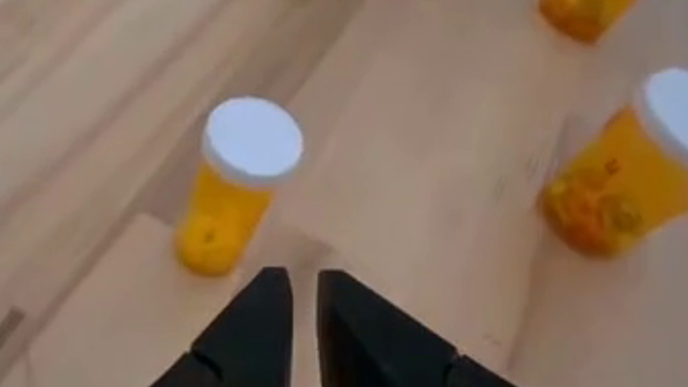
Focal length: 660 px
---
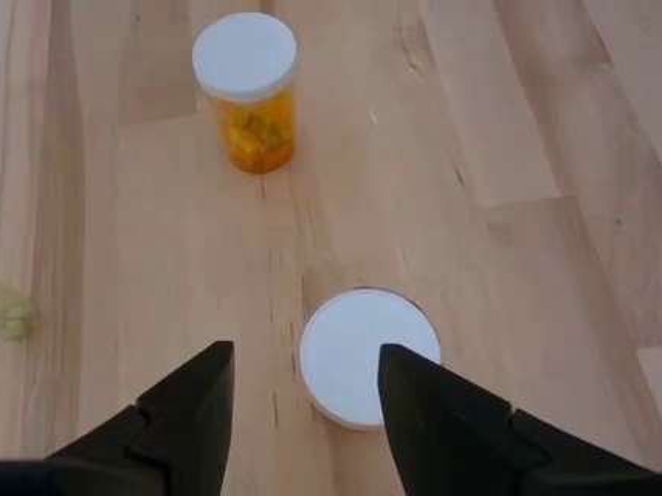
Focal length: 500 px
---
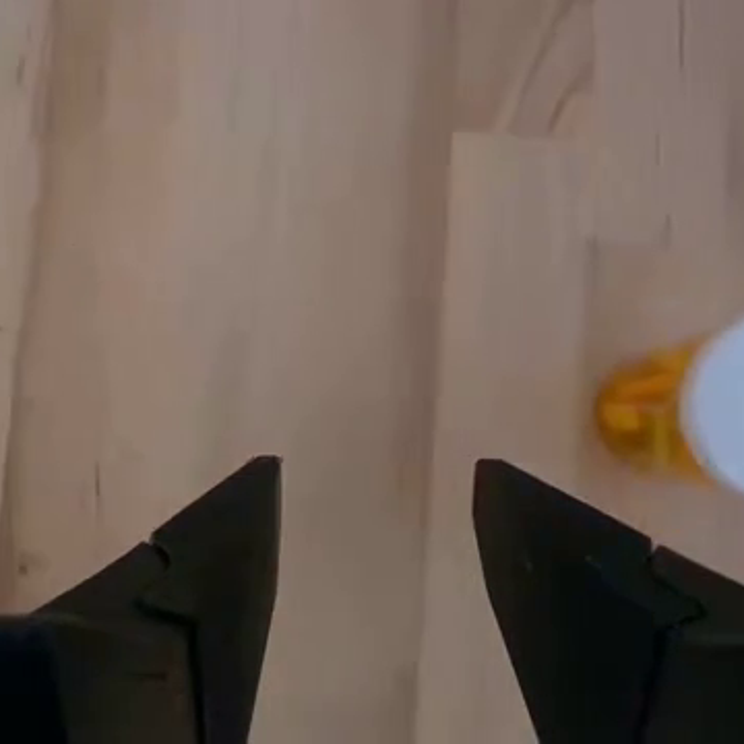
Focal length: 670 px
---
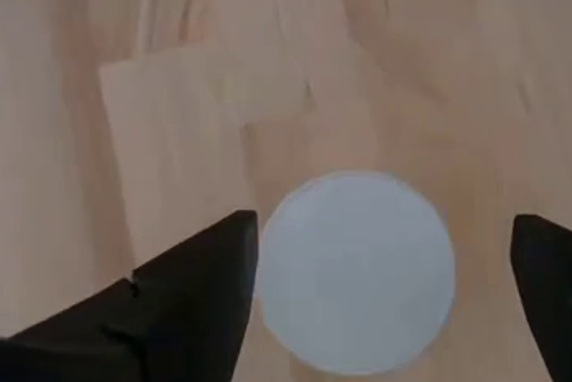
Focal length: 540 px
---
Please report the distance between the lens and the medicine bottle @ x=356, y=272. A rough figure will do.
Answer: 12 cm.
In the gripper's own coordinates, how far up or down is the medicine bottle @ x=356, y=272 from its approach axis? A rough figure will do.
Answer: Down 1 cm.
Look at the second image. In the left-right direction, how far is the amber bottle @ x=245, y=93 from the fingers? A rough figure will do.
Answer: Left 2 cm.
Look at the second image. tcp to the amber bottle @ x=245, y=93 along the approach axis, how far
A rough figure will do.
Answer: 13 cm.
